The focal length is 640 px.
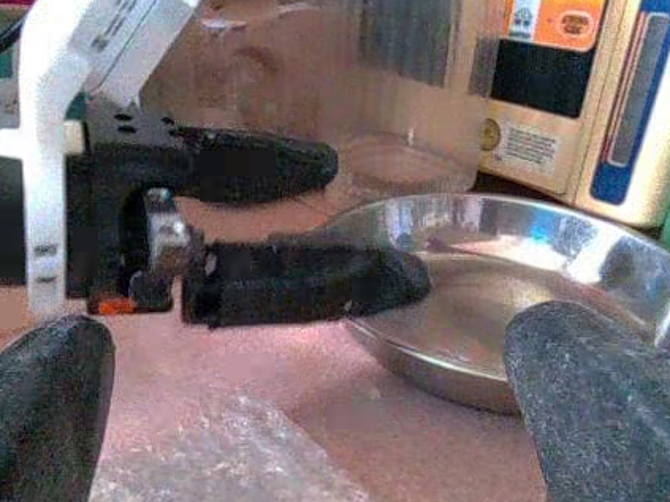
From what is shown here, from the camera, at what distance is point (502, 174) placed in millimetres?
385

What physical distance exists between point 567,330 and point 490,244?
0.249 m

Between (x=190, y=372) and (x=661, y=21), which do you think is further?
(x=661, y=21)

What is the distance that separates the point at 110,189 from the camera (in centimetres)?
17.2

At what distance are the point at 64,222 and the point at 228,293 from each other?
49 mm

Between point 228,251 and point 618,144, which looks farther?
point 618,144

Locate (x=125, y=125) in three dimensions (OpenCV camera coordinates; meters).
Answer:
(-0.060, -0.036, 0.181)

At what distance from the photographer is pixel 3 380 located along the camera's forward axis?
0.068 metres

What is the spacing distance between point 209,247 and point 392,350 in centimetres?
8.0

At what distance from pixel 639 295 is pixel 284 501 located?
188 millimetres

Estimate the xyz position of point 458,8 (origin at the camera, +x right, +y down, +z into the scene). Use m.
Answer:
(0.061, -0.121, 0.333)

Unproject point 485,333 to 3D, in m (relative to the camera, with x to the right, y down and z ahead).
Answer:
(0.065, 0.036, 0.281)

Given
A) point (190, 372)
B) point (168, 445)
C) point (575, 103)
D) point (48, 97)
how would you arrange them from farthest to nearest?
point (575, 103)
point (190, 372)
point (168, 445)
point (48, 97)

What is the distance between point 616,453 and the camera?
72 mm

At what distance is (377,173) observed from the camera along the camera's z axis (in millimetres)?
372

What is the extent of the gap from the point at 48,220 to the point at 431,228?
0.206 metres

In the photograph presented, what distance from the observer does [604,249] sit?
302 millimetres

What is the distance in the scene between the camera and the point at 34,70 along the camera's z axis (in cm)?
16.1

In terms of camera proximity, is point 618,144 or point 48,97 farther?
point 618,144

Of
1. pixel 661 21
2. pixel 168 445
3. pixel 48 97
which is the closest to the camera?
pixel 48 97

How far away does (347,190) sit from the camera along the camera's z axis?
0.387m

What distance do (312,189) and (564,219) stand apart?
130mm

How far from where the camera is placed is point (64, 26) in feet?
0.535
